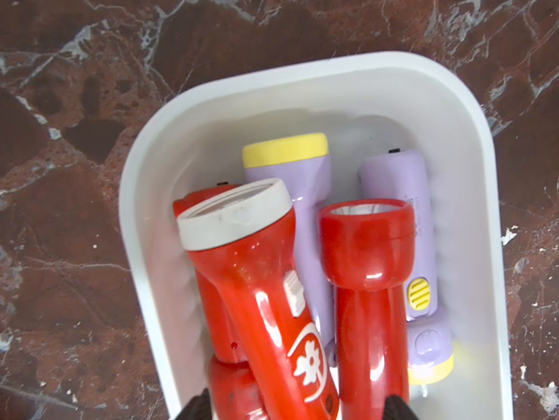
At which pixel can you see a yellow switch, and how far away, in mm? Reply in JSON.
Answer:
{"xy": [419, 294], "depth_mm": 173}

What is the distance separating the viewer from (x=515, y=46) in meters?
0.207

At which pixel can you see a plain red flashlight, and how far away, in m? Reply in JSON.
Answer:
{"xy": [368, 290], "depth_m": 0.144}

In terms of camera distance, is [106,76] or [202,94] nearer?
[202,94]

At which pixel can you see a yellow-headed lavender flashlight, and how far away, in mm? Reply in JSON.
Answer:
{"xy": [287, 159], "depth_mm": 156}

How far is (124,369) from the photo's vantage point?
0.680 ft

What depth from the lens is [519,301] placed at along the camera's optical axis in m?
0.226

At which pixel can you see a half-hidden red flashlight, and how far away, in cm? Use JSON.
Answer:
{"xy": [233, 392], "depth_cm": 16.9}

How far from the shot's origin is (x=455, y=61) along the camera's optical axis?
205 mm

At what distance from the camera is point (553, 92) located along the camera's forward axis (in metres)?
0.212

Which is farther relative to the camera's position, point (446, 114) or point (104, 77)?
point (104, 77)

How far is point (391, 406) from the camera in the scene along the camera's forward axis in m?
0.084

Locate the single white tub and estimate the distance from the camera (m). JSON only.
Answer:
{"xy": [337, 65], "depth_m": 0.135}

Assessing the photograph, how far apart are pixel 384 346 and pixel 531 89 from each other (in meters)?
0.188

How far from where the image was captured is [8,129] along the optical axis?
189 mm

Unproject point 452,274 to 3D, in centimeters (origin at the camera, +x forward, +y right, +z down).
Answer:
(17.7, 9.8, 3.4)

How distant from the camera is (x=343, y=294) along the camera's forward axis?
153 millimetres

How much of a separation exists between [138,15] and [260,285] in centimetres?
15.6

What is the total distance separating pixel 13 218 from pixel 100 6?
12.1 centimetres

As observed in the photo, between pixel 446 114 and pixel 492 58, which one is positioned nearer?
pixel 446 114

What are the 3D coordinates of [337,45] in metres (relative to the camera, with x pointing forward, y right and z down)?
(0.198, 0.035, -0.091)

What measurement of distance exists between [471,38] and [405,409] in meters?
0.212

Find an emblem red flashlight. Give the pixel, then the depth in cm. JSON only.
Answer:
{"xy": [261, 301], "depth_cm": 13.3}
